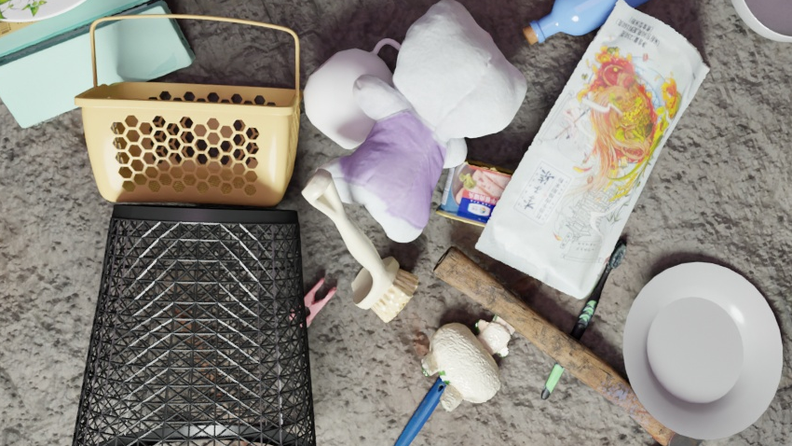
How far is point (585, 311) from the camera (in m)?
0.871
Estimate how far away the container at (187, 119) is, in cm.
79.4
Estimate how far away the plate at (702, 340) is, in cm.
85.9
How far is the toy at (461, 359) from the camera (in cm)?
86.5
